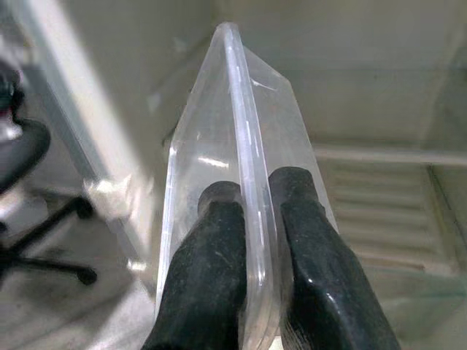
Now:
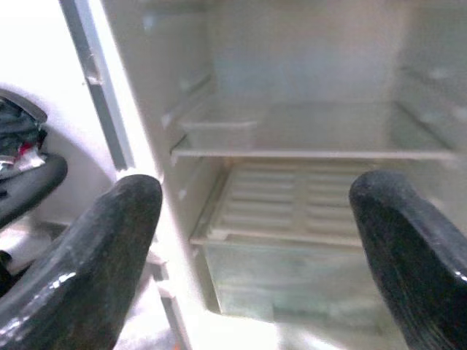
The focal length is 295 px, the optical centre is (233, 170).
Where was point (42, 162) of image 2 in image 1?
[18, 133]
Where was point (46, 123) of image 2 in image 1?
[21, 83]
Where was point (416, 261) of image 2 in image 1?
on the gripper
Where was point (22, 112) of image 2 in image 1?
out of view
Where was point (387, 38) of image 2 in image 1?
out of view
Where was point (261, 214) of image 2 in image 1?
hidden
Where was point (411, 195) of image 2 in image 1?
on the gripper
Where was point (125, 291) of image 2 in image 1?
on the gripper
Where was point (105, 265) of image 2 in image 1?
on the gripper
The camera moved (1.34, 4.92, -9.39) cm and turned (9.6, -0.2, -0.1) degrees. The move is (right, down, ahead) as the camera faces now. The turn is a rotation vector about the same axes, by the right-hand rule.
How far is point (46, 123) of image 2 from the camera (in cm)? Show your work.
In image 1: (21, 83)
Lens distortion: small
Corrected for the turn = (21, 83) rotated by (-9.6, 0.2, 0.1) degrees = (30, 134)
Disparity in x = 30 - 46 = -16 px
Pixels from centre = 30 - 233 = -203 px
Depth = (focal length * move right - pixels from centre * move ahead) / disparity = (295 * 1.34 - (-203) * (-9.39)) / (-16) = (395.3 - 1906.17) / (-16) = -1510.87 / (-16) = 94.4 cm
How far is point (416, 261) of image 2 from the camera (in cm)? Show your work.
In image 1: it moves with the camera, so can't triangulate
Depth by eye: about 6.6 cm
